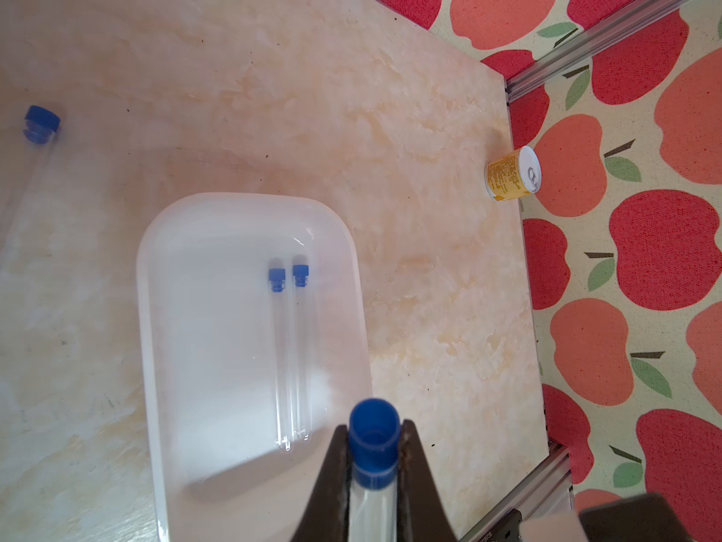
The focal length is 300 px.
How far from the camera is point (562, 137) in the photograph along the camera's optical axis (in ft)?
1.996

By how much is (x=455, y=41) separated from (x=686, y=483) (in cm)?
79.2

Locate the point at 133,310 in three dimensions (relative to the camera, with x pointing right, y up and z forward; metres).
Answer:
(-0.174, -0.028, 0.234)

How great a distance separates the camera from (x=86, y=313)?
0.219 meters

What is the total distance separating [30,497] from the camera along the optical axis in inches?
7.76

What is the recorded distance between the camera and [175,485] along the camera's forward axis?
0.784 feet

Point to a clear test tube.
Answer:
(372, 502)

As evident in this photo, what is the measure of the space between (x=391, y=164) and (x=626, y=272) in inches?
18.60

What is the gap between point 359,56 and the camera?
0.390m

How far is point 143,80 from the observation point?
0.821 ft

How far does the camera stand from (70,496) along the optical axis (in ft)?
0.680

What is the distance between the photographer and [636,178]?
520mm

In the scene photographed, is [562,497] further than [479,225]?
Yes

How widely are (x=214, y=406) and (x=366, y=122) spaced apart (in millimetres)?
339

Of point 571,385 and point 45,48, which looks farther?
point 571,385

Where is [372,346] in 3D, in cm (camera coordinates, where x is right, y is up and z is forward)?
(1.4, -8.3, 36.3)

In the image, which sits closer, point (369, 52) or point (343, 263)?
point (343, 263)

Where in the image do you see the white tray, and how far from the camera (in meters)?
[144, 290], 0.185 meters

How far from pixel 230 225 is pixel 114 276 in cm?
9.0
